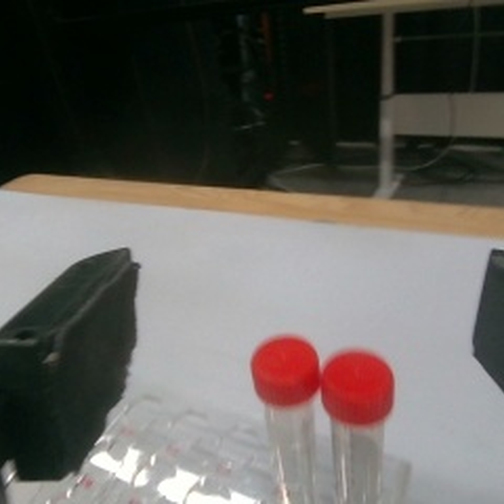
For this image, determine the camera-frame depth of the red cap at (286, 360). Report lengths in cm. 14
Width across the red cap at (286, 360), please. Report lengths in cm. 2
